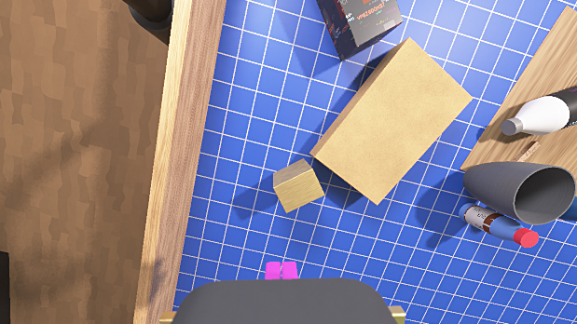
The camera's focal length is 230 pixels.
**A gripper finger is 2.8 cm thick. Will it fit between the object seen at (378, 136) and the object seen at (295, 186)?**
No.

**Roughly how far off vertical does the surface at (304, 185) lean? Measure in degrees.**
90

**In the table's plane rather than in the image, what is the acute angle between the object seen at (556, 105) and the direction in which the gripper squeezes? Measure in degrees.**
18

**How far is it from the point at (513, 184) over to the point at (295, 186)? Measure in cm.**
34.9

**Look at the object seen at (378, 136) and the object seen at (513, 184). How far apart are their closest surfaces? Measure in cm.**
12.0

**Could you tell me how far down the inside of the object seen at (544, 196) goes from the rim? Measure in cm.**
12.4

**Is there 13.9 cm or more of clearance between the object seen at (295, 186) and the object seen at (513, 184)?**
Yes.

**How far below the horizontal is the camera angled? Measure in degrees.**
81

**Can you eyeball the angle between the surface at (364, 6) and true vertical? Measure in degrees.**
90

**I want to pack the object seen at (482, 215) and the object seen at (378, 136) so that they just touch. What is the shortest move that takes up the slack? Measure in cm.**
18.9

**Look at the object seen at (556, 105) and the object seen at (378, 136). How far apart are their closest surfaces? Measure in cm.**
10.2

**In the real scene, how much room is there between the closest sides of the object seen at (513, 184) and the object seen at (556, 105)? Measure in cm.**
4.9

